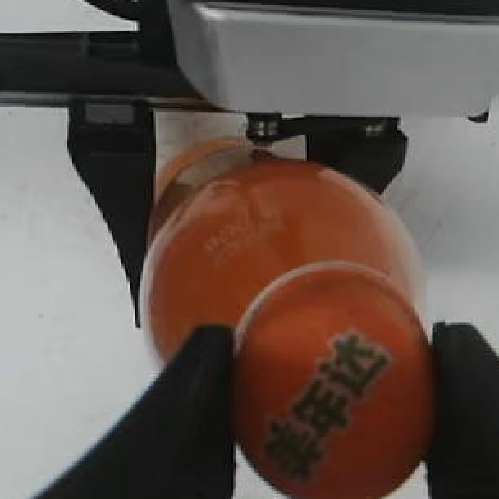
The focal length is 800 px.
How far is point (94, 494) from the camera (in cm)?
7.7
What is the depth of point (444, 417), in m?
0.105
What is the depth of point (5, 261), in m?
0.323
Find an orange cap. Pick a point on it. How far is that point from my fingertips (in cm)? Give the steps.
Where the fingertips would meet: pixel (335, 391), depth: about 12.1 cm
Orange cap: pixel (334, 383), depth: about 10.4 cm
Ahead = object depth - fingertip depth = 10.4 - 12.1 = -1.7 cm
Right of the fingertips: about 0.0 cm
Down from the fingertips: about -0.5 cm
Total distance = sqrt(ahead^2 + right^2 + down^2) = sqrt((-1.7)^2 + 0.0^2 + (-0.5)^2) = 1.8 cm
